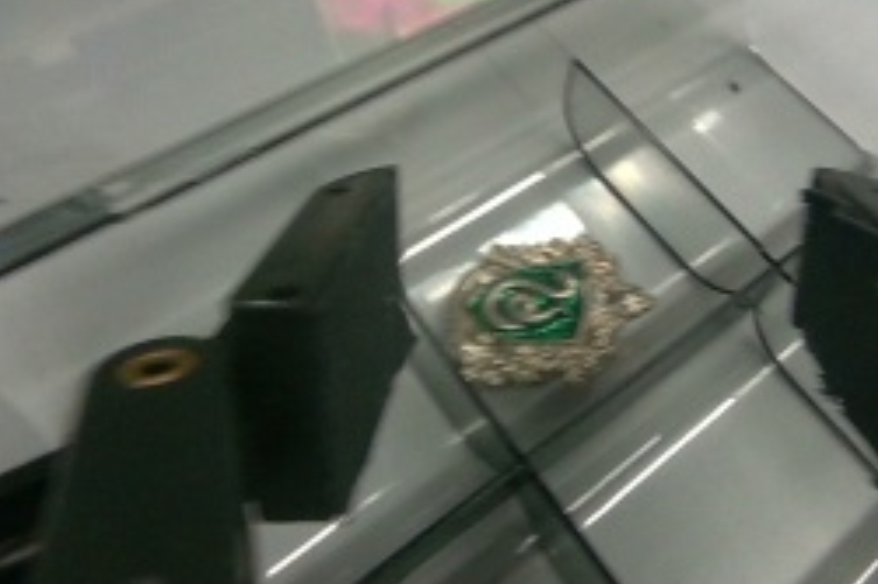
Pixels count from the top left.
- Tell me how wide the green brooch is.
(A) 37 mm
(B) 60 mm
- A
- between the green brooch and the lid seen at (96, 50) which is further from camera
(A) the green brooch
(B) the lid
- B
